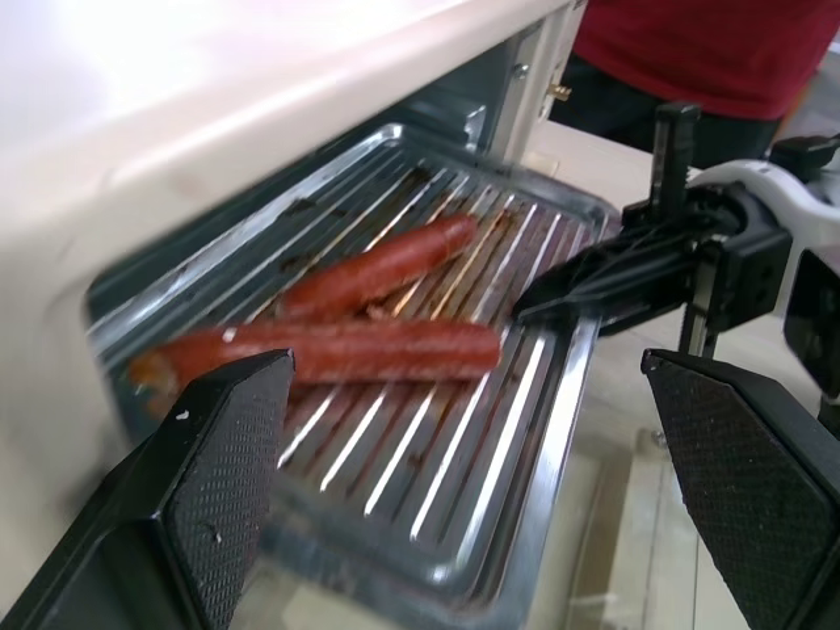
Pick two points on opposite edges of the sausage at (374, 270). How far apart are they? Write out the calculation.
Physical size: about 1.8 cm
Opposite edges: (366, 252), (385, 294)
Size in the image = sqrt((385 - 366)^2 + (294 - 252)^2) = 46 px
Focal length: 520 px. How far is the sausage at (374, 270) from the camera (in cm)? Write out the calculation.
Depth = focal length * physical size / size in the image = 520 * 1.8 / 46 = 20.3 cm
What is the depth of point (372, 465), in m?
0.156
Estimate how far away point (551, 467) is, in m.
0.157
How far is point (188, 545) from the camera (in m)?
0.060
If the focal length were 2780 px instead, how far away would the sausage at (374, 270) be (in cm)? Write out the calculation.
Depth = focal length * physical size / size in the image = 2780 * 1.8 / 46 = 108.8 cm
